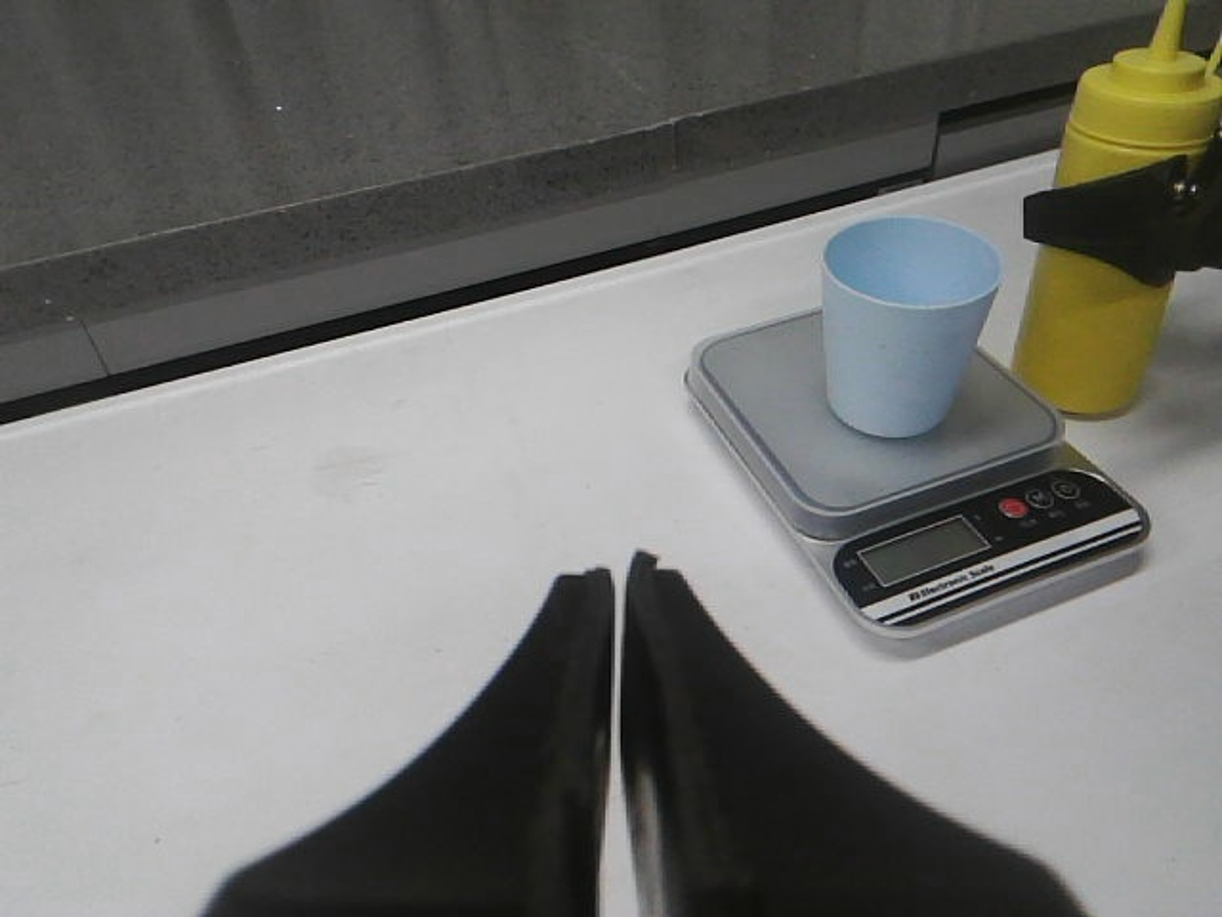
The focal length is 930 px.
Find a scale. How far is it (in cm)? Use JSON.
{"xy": [965, 526], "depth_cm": 42.3}
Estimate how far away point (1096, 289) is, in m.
0.459
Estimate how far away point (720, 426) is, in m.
0.481
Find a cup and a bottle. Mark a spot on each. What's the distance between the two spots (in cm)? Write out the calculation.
Cup: pixel (909, 281), depth ≈ 44.7 cm
Bottle: pixel (1148, 106), depth ≈ 40.4 cm
Gap across the image ≈ 11.2 cm
Depth gap = 44.7 - 40.4 = 4.3 cm
Total distance = √(gap across the image² + depth gap²) = √(11.2² + 4.3²) = 12.0 cm
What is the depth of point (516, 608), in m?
0.430
